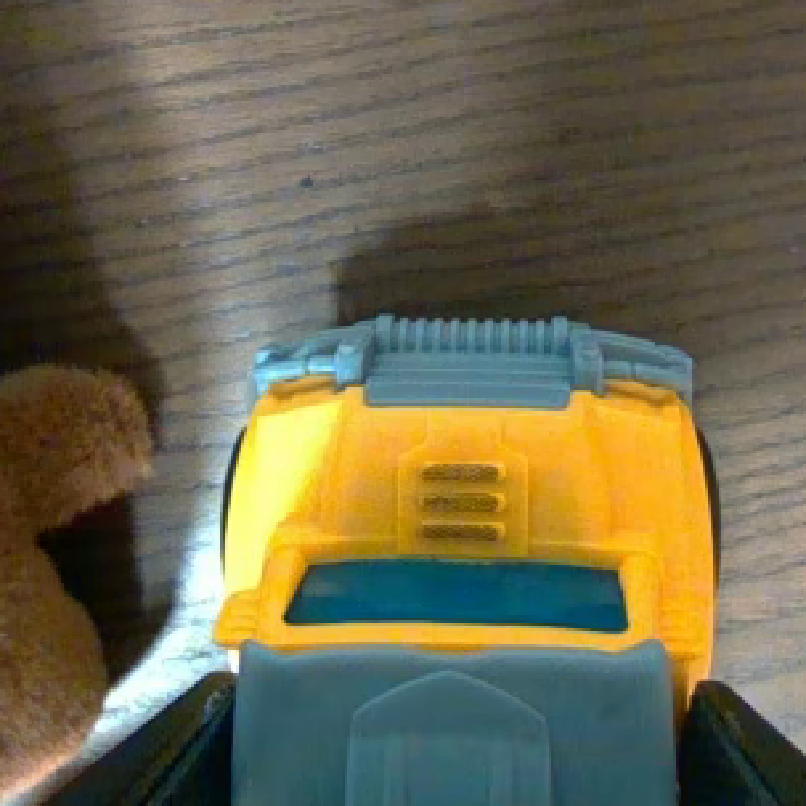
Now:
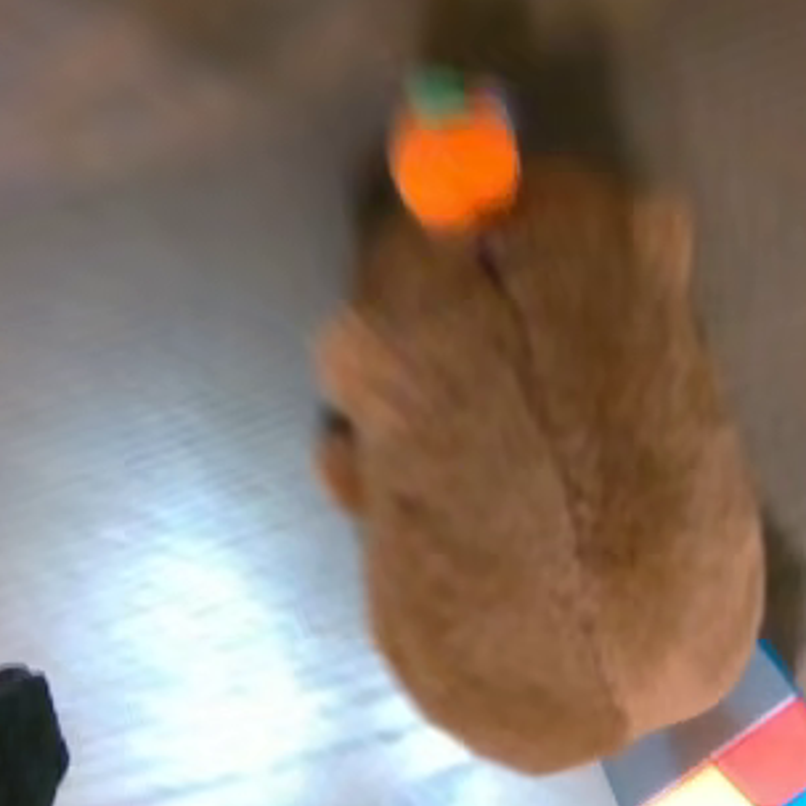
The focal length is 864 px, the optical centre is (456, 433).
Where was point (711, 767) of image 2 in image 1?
out of view
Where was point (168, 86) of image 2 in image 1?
out of view
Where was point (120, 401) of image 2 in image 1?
out of view
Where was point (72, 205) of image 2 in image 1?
out of view
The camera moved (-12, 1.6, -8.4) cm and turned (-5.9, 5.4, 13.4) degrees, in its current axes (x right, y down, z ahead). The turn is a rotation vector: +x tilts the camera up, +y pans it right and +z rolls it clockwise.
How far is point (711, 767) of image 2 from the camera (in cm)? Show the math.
In image 1: out of view, so can't triangulate
Depth by eye: about 19.4 cm
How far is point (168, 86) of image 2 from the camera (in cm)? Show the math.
In image 1: out of view, so can't triangulate
Depth by eye: about 17.7 cm
